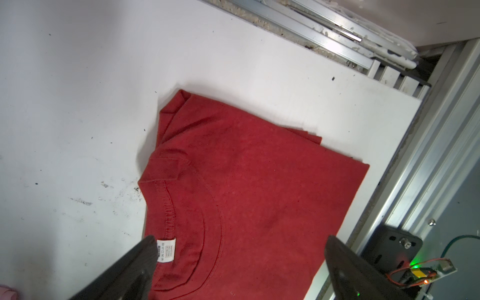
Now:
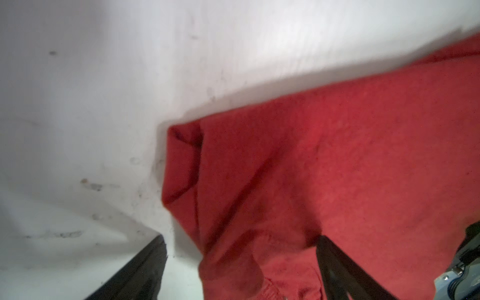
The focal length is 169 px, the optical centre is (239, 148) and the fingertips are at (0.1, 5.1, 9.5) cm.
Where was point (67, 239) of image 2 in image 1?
[84, 205]
